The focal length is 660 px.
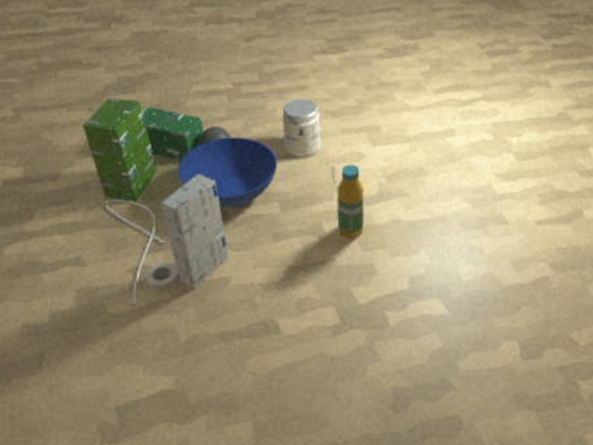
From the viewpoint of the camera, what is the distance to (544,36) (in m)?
1.824

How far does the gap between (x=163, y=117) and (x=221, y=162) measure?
0.546ft

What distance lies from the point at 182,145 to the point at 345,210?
1.370 ft

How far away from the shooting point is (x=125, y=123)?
127.9 cm

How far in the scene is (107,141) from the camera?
1.277 metres

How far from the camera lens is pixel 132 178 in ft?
4.391

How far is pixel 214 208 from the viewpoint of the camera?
44.92 inches

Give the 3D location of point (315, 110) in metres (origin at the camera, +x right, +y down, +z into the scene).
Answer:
(0.040, -0.238, 1.394)

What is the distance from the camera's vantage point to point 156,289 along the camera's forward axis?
1.183m

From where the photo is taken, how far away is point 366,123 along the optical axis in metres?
1.534

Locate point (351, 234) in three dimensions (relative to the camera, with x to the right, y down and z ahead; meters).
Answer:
(0.104, 0.023, 1.250)

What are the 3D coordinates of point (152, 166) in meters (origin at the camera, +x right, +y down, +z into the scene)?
(-0.295, -0.118, 1.415)

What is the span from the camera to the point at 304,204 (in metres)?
1.334

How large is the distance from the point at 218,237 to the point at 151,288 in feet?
0.467

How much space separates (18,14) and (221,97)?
785mm

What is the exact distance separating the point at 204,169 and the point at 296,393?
0.562 m

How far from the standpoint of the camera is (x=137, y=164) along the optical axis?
1.351m
